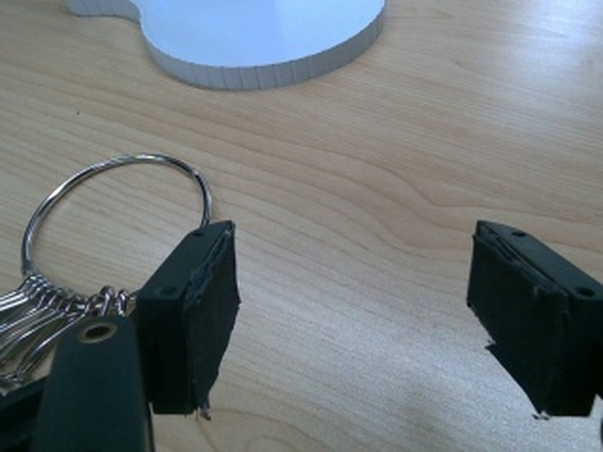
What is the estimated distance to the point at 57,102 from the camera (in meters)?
0.257

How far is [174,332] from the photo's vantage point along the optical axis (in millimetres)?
69

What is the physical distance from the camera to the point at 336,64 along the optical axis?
9.70 inches

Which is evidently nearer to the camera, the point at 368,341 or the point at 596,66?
the point at 368,341

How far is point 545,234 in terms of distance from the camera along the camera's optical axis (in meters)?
0.168

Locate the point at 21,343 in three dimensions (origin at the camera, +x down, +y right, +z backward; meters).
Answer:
(0.045, -0.106, -0.158)

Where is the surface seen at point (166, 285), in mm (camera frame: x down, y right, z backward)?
(10, -23, -72)

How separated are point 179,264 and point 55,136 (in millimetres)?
206

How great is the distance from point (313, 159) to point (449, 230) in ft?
0.247

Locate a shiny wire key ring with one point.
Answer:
(106, 202)

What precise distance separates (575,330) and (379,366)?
90 millimetres

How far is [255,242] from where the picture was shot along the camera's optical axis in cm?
18.2

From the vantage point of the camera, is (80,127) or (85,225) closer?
(85,225)

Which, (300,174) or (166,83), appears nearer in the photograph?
(300,174)

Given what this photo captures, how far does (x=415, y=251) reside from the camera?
6.72 inches

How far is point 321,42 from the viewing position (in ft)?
0.798

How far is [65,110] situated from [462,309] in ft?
0.816

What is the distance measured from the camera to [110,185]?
21.1cm
